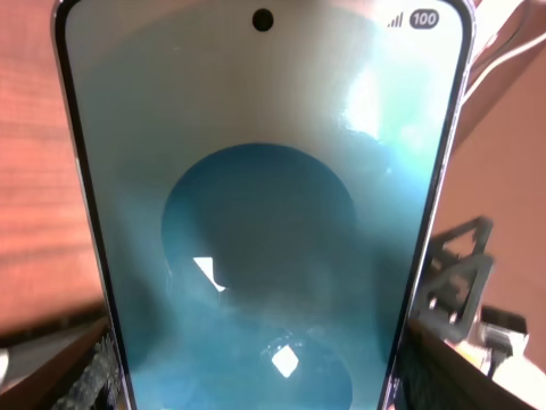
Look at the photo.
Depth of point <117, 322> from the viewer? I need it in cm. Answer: Close to 8.2 centimeters.
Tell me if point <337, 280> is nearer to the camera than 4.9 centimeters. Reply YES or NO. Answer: NO.
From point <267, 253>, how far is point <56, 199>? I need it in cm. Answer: roughly 21.6 centimeters
